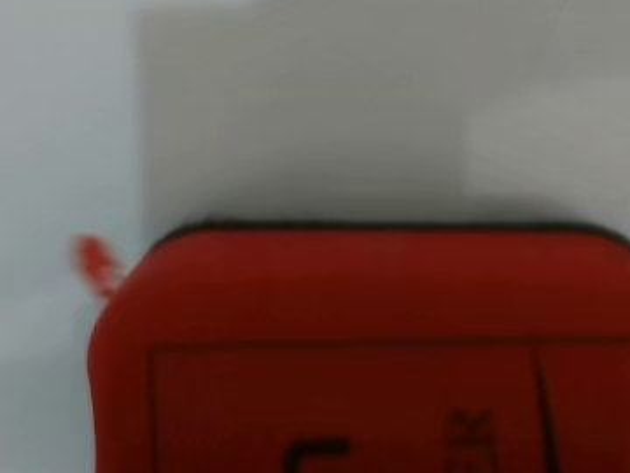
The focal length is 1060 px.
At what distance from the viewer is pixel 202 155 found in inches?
4.10

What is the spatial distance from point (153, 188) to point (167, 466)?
0.028 meters

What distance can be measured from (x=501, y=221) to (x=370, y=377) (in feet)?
0.082

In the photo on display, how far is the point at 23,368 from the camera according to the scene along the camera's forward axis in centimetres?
11.0

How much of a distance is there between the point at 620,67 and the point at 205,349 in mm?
47

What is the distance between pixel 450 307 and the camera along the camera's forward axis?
90mm

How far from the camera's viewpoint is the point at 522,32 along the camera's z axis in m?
0.100

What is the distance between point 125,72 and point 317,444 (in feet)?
0.130

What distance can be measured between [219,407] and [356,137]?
30mm

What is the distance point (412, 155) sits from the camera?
104mm

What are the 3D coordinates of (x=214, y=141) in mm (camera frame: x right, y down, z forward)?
(-10, -9, 104)

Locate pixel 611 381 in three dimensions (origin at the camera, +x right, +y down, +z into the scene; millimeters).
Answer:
(25, 12, 89)

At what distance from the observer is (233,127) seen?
0.339 ft

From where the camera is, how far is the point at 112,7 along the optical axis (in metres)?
0.101

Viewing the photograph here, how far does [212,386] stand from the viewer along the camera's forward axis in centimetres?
9.0

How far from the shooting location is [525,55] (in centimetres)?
10.1

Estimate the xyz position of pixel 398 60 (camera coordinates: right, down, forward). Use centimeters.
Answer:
(0.8, -1.7, 10.1)

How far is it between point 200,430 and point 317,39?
38 mm
